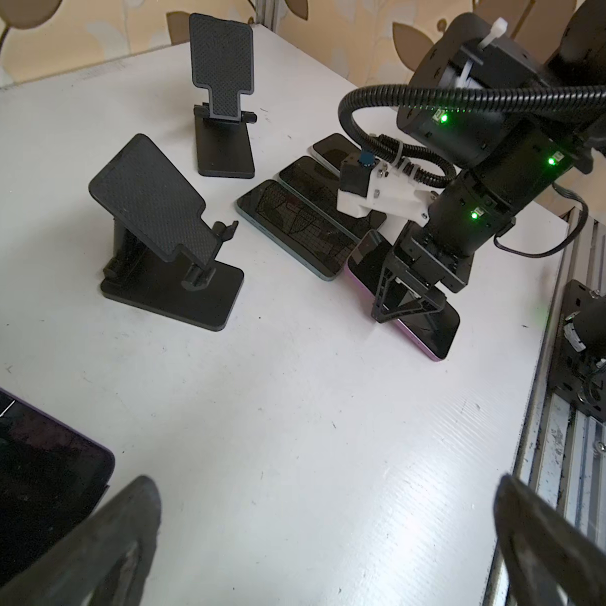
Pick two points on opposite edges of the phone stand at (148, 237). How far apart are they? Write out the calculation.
True span ~ 14.9 cm
Edges: (90, 182), (229, 314)
Span in the image = sqrt((229 - 90)**2 + (314 - 182)**2) = 192 px
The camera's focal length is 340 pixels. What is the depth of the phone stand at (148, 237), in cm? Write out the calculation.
Depth = focal length * true span / span in the image = 340 * 14.9 / 192 = 26.4 cm
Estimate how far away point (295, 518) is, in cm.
25.7
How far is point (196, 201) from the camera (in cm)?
28.4
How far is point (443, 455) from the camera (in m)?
0.31
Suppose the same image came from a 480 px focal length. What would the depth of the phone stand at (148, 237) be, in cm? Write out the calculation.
Depth = focal length * true span / span in the image = 480 * 14.9 / 192 = 37.2 cm
